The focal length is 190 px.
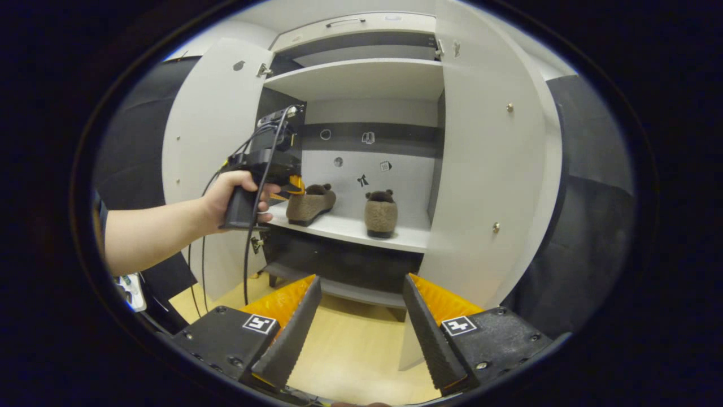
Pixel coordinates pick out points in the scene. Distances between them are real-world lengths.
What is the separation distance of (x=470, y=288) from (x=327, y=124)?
0.687m

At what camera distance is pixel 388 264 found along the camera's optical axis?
0.561m

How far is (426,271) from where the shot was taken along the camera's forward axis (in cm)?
31.2

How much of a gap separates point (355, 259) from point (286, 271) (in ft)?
0.752

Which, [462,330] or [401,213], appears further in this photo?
[401,213]

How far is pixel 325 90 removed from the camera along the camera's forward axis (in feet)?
1.519

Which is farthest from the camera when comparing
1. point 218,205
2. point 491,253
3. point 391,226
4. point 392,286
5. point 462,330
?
point 392,286

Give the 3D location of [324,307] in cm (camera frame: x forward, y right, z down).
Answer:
(48.2, -12.3, 35.6)

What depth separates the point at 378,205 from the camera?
0.372m

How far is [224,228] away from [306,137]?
57.2 centimetres

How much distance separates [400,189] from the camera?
0.607 meters

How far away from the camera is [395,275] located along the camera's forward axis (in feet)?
1.668

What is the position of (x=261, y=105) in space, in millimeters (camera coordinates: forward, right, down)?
(381, -294, -335)

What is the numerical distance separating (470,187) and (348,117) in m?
0.551

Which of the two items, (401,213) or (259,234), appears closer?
(259,234)

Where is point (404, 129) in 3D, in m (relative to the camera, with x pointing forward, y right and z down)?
(0.543, 0.136, -0.295)

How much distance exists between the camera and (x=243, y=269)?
412 mm

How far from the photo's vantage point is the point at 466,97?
0.553ft

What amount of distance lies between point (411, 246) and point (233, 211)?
325 millimetres

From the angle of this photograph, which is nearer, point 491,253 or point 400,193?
point 491,253

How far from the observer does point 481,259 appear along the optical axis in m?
0.138

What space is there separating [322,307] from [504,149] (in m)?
0.607

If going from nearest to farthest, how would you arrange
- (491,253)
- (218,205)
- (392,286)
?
1. (491,253)
2. (218,205)
3. (392,286)
